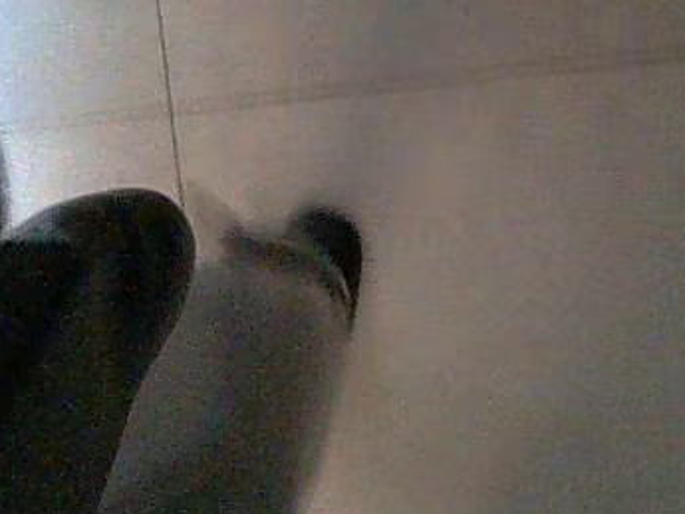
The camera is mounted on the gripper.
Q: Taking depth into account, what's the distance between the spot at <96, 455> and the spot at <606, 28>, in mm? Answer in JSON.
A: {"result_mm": 567}
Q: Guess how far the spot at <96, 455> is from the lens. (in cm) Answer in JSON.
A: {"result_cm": 8.2}
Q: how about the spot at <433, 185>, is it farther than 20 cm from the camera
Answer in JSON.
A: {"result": true}
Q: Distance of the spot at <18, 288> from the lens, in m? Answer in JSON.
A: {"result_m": 0.071}
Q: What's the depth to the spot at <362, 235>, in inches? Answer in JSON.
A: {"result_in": 23.5}
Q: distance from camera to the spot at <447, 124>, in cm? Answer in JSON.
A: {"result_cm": 58.3}
